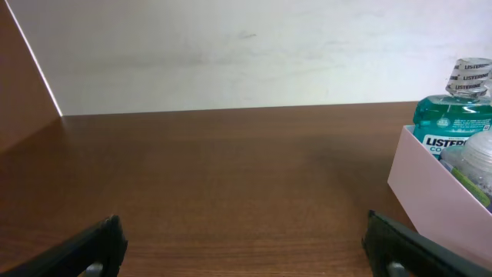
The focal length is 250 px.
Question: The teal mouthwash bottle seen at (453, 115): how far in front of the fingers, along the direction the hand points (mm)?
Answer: Approx. 176 millimeters

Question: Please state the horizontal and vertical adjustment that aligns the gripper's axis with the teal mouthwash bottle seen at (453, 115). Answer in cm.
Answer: 22.0 centimeters to the right, then 2.1 centimeters down

